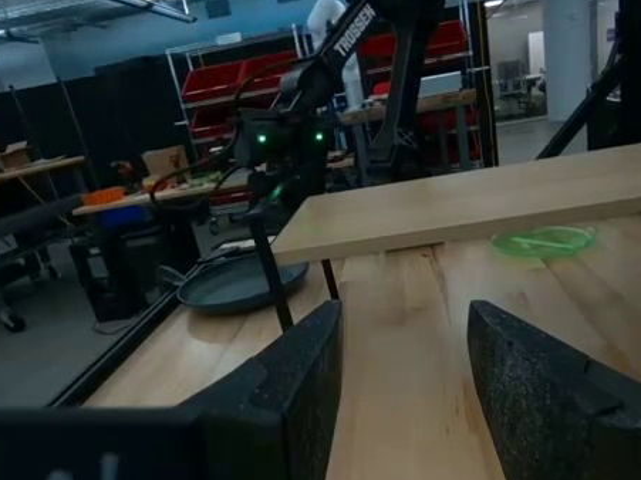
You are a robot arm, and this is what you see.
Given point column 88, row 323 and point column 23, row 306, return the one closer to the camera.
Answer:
point column 88, row 323
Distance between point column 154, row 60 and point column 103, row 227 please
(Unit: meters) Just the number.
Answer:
1.60
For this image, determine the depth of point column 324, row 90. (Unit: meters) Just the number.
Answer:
0.64
